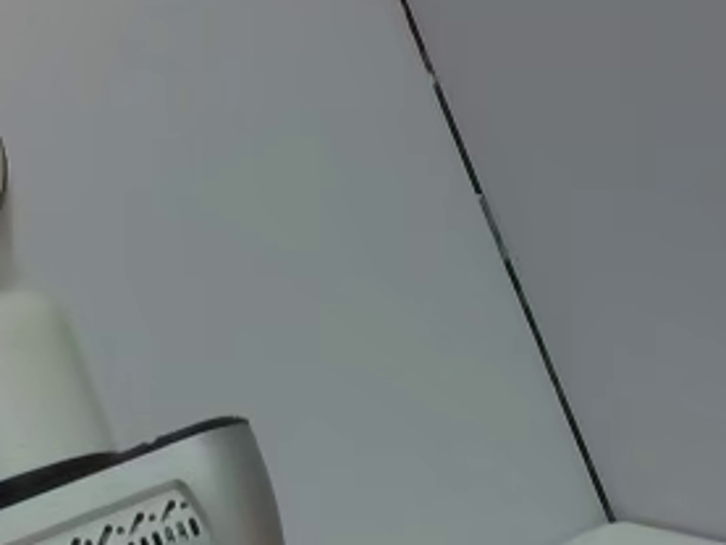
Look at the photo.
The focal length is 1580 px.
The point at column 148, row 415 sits 36.7 inches from the camera.
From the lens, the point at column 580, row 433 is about 40.2 inches away.
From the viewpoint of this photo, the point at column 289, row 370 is 37.9 inches away.
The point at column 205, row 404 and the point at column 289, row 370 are 2.2 inches apart.
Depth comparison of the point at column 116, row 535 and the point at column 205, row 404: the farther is the point at column 205, row 404.
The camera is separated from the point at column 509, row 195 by 38.1 inches.
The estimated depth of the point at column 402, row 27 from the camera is 38.9 inches.
